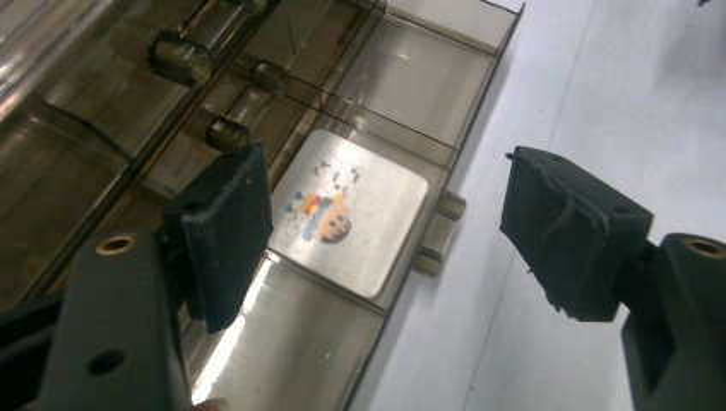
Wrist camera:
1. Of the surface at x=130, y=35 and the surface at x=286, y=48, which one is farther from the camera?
The surface at x=286, y=48
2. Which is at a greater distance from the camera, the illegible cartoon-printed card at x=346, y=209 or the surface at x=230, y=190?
The illegible cartoon-printed card at x=346, y=209
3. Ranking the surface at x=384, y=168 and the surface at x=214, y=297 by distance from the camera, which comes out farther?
The surface at x=384, y=168
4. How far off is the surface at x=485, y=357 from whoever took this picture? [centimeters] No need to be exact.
About 14 centimeters
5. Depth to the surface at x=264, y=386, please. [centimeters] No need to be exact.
About 14 centimeters
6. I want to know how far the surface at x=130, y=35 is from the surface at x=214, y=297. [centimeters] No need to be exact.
About 6 centimeters
